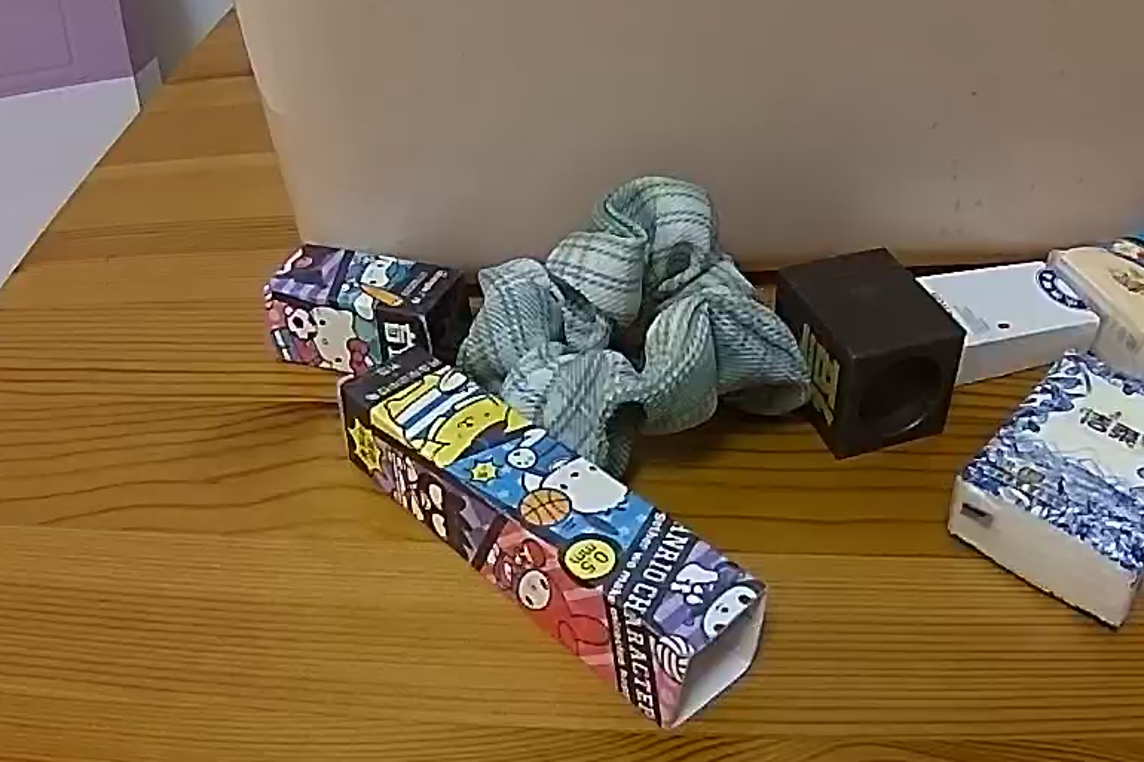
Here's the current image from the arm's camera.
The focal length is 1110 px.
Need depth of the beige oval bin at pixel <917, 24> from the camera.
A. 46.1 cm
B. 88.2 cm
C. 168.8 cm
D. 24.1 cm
D
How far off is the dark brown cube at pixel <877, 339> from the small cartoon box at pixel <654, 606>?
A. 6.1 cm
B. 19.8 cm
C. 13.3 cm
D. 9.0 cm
D
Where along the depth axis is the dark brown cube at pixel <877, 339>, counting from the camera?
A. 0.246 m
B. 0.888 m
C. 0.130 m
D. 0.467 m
A
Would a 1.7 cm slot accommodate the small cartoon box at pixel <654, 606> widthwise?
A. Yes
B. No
B
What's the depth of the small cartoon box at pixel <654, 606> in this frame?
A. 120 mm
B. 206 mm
B
